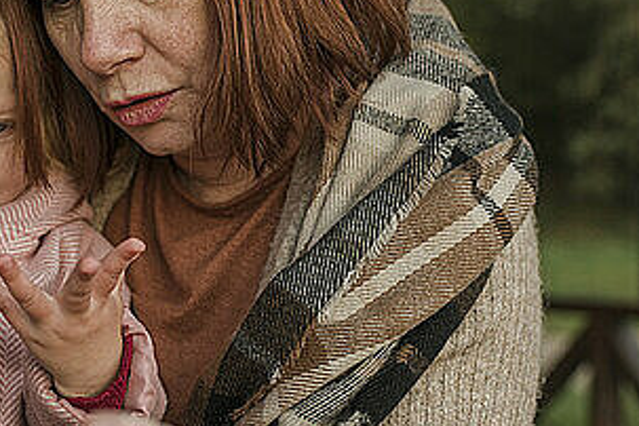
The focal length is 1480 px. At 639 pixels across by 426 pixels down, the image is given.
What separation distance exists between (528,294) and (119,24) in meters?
0.46

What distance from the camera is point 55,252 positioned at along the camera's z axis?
154 cm

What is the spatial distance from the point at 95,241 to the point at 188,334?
15 cm

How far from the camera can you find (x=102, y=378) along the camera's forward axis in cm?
128

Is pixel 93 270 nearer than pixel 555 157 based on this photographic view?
Yes

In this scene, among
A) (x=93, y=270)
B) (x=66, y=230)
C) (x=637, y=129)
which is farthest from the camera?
(x=637, y=129)

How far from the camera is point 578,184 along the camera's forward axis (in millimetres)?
16364

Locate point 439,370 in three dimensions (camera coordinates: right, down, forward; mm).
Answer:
(106, 139, 1306)

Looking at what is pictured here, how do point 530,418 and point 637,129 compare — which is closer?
point 530,418

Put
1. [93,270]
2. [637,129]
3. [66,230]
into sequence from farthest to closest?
[637,129] > [66,230] > [93,270]

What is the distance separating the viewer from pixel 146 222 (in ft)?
5.35

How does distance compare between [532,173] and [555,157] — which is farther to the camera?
[555,157]

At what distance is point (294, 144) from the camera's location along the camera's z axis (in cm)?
147

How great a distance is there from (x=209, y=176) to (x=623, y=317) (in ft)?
13.2

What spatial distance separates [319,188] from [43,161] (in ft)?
1.18

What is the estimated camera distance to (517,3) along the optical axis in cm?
1599

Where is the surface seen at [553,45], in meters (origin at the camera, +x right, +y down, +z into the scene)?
(2.59, -1.85, 16.43)

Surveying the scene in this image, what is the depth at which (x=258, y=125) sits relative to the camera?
141cm

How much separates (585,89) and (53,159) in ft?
49.5

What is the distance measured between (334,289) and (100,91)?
1.12ft

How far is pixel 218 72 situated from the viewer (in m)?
1.39

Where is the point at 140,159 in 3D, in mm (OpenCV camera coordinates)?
(-203, -61, 1669)

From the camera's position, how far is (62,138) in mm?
1567
